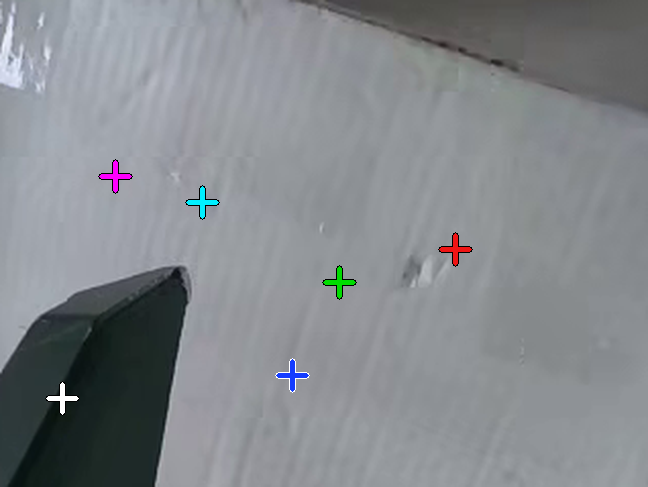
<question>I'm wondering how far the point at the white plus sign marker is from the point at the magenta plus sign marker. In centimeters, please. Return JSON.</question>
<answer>{"result_cm": 12.6}</answer>
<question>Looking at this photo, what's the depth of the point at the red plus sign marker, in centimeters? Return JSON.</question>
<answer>{"result_cm": 16.8}</answer>
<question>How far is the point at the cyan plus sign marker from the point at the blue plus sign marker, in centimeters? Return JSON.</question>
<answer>{"result_cm": 4.5}</answer>
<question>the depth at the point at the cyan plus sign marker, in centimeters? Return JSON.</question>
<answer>{"result_cm": 18.4}</answer>
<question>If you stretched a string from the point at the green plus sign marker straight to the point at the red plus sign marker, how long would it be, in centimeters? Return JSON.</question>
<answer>{"result_cm": 2.7}</answer>
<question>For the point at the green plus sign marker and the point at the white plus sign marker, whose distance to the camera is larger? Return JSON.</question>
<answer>{"result": "point at the green plus sign marker"}</answer>
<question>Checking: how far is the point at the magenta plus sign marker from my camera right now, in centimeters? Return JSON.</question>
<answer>{"result_cm": 19.0}</answer>
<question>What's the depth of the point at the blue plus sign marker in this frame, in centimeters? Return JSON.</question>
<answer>{"result_cm": 18.9}</answer>
